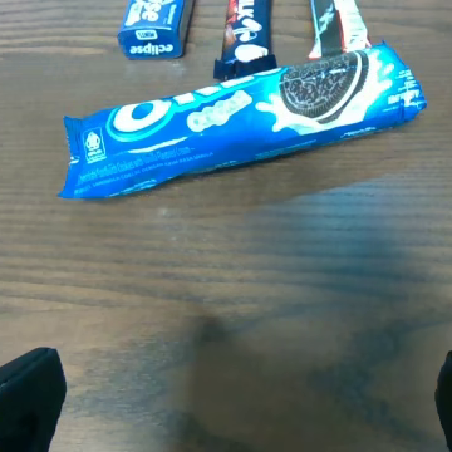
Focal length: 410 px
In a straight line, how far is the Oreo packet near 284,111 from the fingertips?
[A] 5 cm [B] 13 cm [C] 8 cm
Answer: [B]
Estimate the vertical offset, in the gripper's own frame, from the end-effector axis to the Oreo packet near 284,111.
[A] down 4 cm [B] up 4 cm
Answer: [B]
